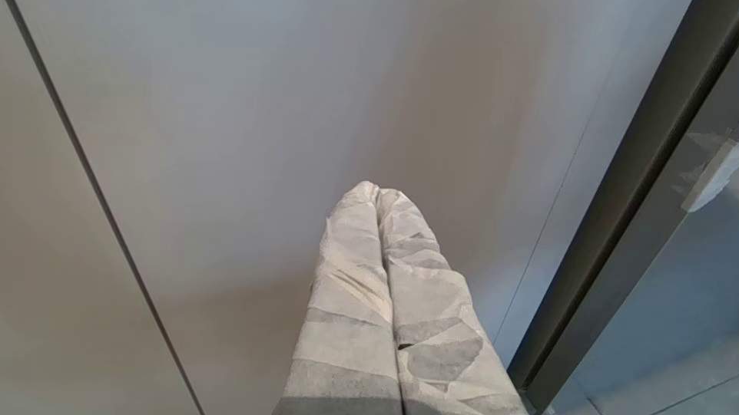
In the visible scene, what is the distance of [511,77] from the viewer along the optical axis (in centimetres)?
46.6

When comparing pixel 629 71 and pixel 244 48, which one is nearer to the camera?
pixel 244 48

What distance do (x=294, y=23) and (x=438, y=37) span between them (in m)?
0.12

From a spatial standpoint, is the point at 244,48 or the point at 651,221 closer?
the point at 244,48

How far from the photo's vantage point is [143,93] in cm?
31.8

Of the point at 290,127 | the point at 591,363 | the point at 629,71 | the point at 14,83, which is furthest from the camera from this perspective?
the point at 591,363

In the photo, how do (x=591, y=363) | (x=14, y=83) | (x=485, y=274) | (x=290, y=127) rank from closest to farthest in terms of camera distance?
(x=14, y=83) < (x=290, y=127) < (x=485, y=274) < (x=591, y=363)

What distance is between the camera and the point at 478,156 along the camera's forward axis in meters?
0.52

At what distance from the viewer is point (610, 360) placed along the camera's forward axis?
37.82 inches

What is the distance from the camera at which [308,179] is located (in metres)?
0.42

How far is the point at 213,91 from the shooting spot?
1.109 ft

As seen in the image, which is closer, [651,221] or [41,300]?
[41,300]

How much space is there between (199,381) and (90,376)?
128mm

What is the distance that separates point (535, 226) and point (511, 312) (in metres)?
0.23

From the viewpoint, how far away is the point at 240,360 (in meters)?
0.58

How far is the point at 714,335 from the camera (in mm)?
1125

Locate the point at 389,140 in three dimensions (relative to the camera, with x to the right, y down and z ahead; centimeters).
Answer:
(1.6, -5.8, 44.1)

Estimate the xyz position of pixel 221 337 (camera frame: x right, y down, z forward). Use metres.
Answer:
(-0.163, 0.144, 0.534)

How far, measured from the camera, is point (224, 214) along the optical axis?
16.34 inches

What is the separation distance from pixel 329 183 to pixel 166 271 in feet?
0.54

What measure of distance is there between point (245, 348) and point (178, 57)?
0.36 m

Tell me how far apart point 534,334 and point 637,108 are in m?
0.53

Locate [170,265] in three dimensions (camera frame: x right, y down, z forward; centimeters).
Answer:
(-17.7, 5.1, 43.0)
